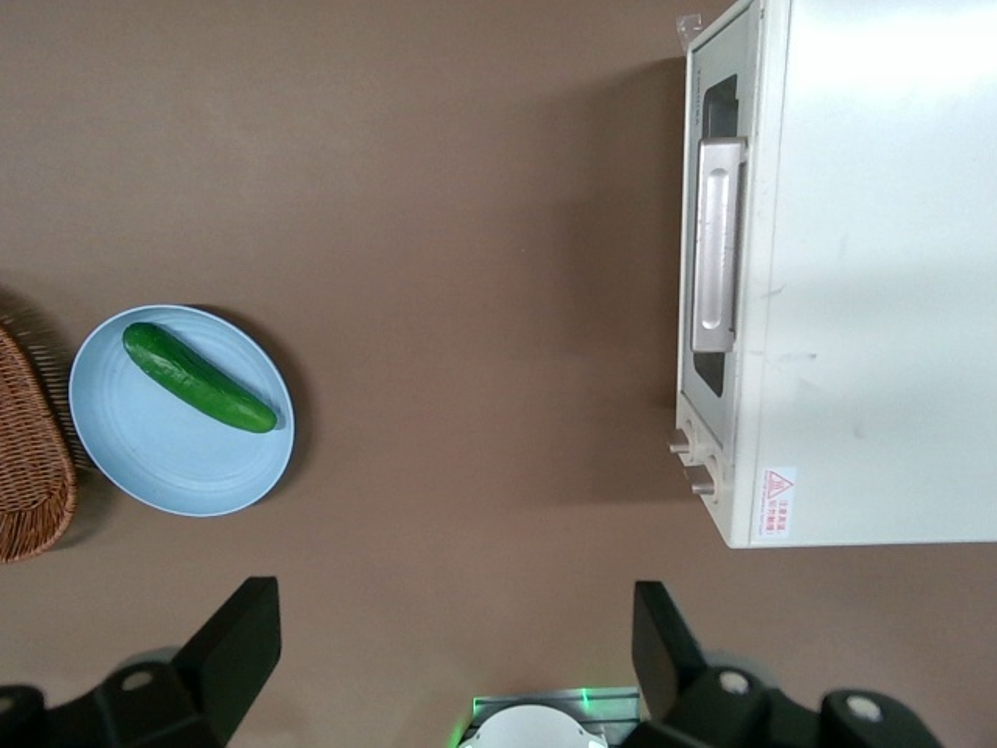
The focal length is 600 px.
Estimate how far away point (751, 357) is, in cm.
38.0
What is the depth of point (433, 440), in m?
0.627
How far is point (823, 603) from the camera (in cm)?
67.8
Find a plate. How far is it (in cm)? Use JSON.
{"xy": [184, 463], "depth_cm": 63.2}
